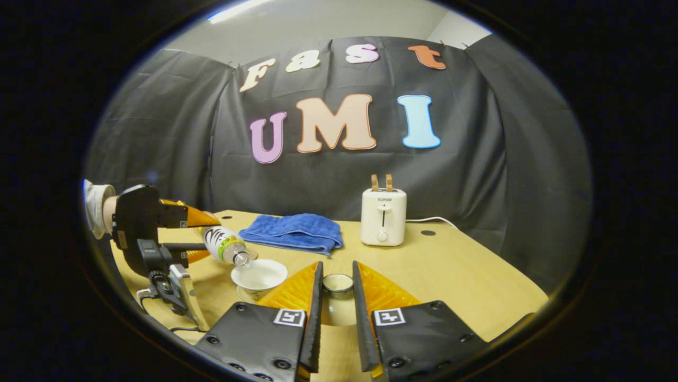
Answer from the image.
Along the optical axis, what's the offset from the teacup lid at (337,283) to the open teacup at (259,276) in meters?
=> 0.088 metres, approximately.
Which is nearer to us in this shot, the surface at (342,171) or the blue towel at (291,233)?
=> The blue towel at (291,233) is closest.
What depth does the camera see the toaster at (383,216) at in meters?
=> Maybe 0.440 metres.
Camera distance of the surface at (463,157) in meters?
=> Roughly 0.558 metres from the viewpoint.
